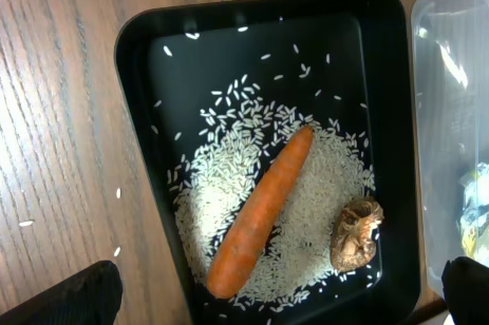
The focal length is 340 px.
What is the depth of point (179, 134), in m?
0.224
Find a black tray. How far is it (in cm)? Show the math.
Position in the image: (345, 23)
Endpoints: (152, 187), (414, 160)
Apparent size = √((414 − 152)² + (187 − 160)²) = 263 px
Physical size ≈ 19.1 cm
Distance = focal length × physical size / apparent size = 340 × 19.1 / 263 = 24.7 cm
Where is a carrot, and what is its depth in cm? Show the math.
Position in the image: (240, 251)
Endpoints: (215, 297), (305, 126)
Apparent size = √((305 − 215)² + (297 − 126)²) = 193 px
Physical size ≈ 13.3 cm
Distance = focal length × physical size / apparent size = 340 × 13.3 / 193 = 23.4 cm
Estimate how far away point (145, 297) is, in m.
0.240
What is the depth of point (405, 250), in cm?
29.5
